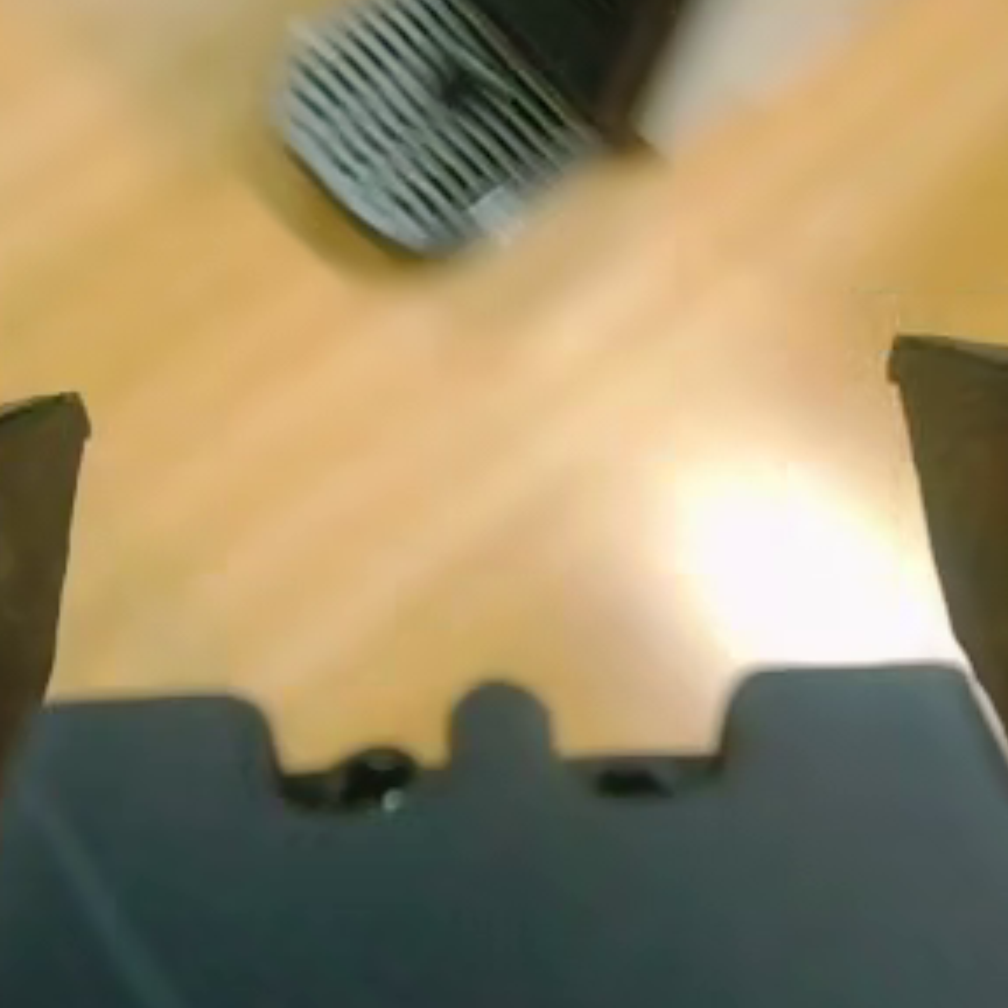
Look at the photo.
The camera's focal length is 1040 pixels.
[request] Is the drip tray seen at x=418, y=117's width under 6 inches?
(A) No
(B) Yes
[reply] (B)
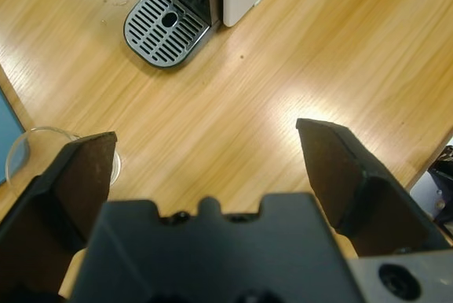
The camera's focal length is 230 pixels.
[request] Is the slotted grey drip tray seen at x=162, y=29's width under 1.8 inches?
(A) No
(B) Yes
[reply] (A)
